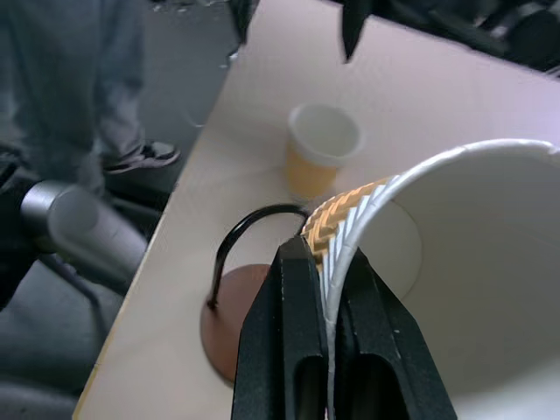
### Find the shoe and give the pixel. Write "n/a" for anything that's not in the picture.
[143, 156]

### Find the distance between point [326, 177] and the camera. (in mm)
349 millimeters

